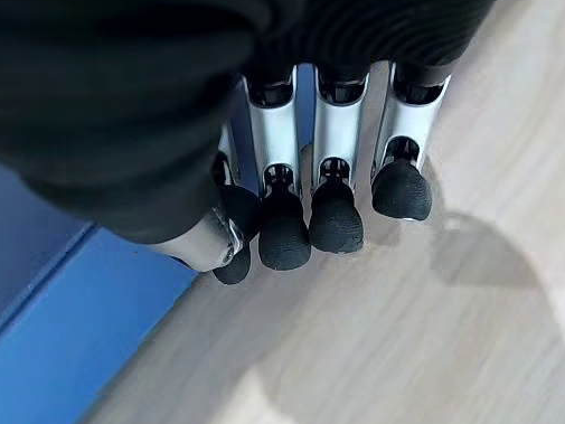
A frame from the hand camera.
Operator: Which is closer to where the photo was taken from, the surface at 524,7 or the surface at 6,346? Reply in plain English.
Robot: The surface at 6,346, I think.
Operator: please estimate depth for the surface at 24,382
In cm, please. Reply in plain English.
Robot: About 12.2 centimetres.
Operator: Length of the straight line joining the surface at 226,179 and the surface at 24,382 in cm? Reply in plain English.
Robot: I'd say 10.7 centimetres.
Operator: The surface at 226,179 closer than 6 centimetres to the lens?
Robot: nope
